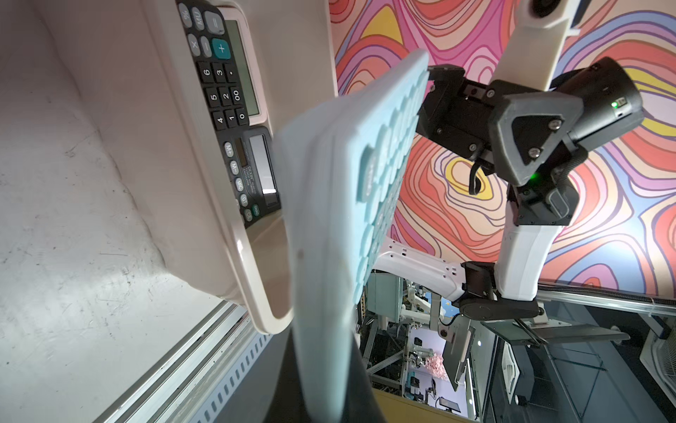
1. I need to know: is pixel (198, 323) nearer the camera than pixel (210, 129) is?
No
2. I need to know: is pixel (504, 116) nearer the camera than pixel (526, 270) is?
Yes
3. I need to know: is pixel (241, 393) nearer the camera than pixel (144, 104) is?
No
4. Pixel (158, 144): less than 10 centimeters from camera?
No
